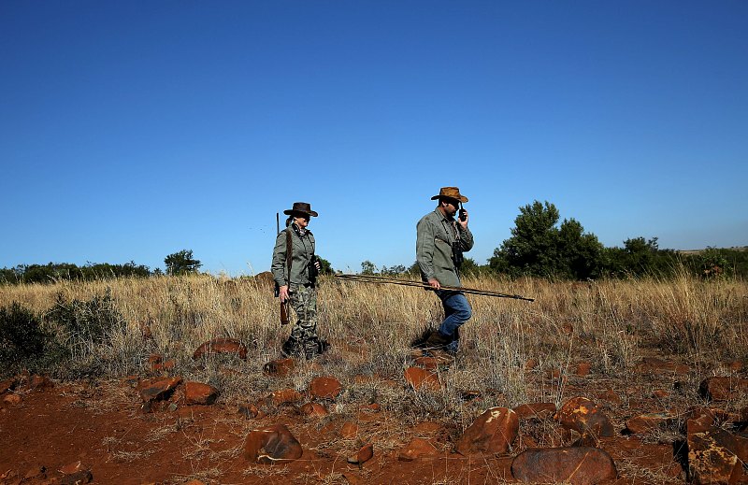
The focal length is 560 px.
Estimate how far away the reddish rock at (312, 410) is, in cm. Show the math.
Opposite edges: (299, 408), (327, 410)
True size ≈ 24.0 cm
Apparent size = √((327 - 299)² + (410 - 408)²) = 28 px
Distance from the camera = focal length · true size / apparent size = 560 · 24.0 / 28 = 480.0 cm
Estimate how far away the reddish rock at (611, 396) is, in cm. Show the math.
Opposite edges: (596, 394), (622, 401)
True size ≈ 23.8 cm
Apparent size = √((622 - 596)² + (401 - 394)²) = 27 px
Distance from the camera = focal length · true size / apparent size = 560 · 23.8 / 27 = 493.6 cm
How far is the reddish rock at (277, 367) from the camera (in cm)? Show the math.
Opposite edges: (263, 367), (294, 367)
True size ≈ 35.7 cm
Apparent size = 294 - 263 = 31 px
Distance from the camera = focal length · true size / apparent size = 560 · 35.7 / 31 = 644.9 cm
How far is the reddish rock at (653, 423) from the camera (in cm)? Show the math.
Opposite edges: (625, 428), (676, 417)
True size ≈ 37.7 cm
Apparent size = √((676 - 625)² + (428 - 417)²) = 52 px
Distance from the camera = focal length · true size / apparent size = 560 · 37.7 / 52 = 406.0 cm
